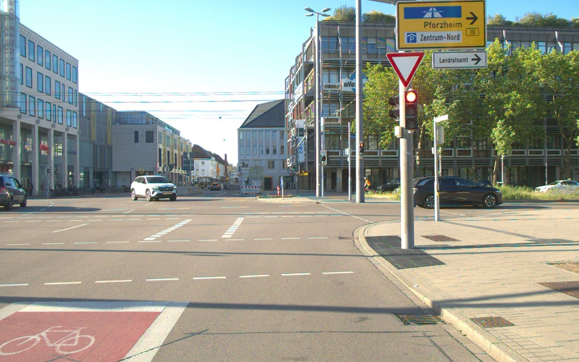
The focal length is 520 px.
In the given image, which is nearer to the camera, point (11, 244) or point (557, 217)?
point (11, 244)

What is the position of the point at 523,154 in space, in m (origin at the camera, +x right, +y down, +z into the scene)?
(31.01, -3.38, 68.41)

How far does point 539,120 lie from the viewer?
62077 millimetres

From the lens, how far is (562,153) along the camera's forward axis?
69.0 metres

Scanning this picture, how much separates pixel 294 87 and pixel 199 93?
44360 millimetres

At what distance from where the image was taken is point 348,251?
11.0 m

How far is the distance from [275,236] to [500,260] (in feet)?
20.0

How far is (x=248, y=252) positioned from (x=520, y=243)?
5.91m

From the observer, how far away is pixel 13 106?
201 feet

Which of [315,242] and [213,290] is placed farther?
[315,242]

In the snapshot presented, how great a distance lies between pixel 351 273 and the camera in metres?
8.40

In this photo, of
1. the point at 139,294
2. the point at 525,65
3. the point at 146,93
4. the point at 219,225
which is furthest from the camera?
the point at 525,65

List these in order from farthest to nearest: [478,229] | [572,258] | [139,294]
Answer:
[478,229], [572,258], [139,294]

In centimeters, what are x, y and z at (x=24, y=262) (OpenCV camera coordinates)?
(-471, 138, 934)

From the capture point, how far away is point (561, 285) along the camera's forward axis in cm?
688

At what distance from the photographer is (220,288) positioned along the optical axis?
733 cm

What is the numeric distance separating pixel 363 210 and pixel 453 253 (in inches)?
529

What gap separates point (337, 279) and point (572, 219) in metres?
12.9

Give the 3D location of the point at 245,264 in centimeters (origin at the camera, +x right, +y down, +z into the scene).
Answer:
(-78, 141, 927)

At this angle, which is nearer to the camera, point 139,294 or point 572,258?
point 139,294

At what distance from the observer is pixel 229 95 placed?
34159 millimetres

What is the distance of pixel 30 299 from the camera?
659cm

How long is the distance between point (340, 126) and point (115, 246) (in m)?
55.7
